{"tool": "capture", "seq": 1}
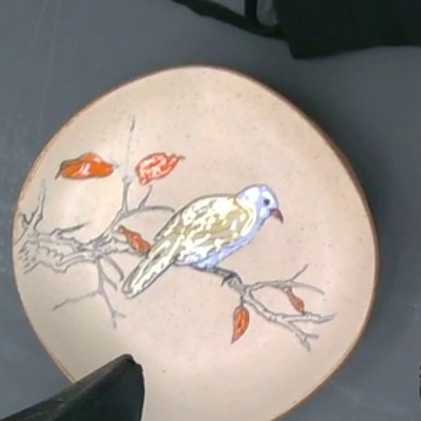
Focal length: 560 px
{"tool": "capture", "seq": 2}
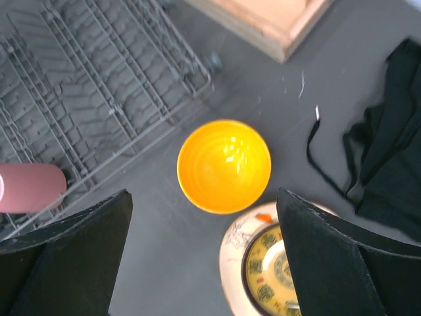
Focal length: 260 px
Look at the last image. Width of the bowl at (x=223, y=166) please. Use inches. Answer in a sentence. That'd be about 5.1 inches.
